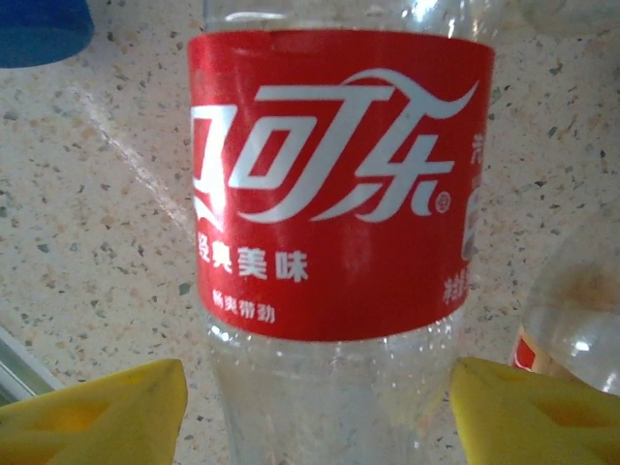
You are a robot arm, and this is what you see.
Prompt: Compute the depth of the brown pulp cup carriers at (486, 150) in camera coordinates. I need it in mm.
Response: I'd need a view that shows the brown pulp cup carriers, and this one doesn't.

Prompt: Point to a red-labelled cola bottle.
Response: (329, 184)

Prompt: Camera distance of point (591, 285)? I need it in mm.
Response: ~123 millimetres

